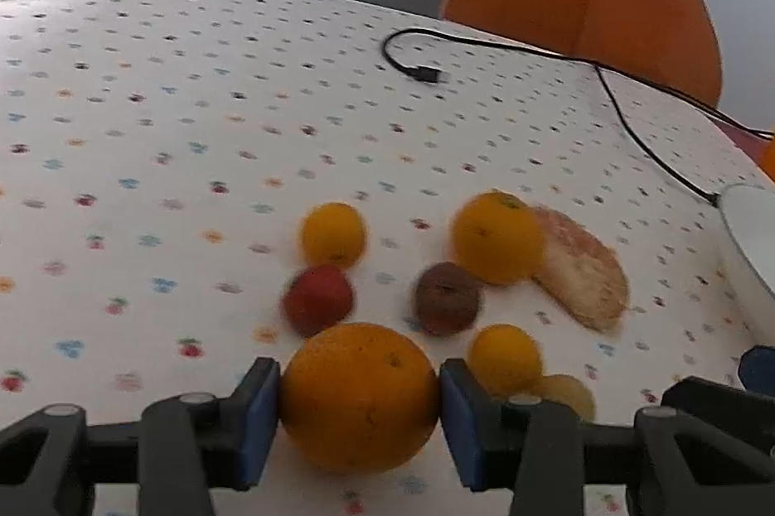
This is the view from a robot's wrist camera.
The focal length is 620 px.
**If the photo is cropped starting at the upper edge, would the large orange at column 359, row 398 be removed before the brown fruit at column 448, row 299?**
no

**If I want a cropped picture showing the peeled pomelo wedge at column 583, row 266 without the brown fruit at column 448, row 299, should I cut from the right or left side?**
left

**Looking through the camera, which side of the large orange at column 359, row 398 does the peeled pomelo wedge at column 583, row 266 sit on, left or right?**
right

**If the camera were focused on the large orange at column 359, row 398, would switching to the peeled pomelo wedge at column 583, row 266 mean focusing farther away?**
yes

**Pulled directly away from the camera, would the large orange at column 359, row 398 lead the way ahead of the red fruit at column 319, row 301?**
no

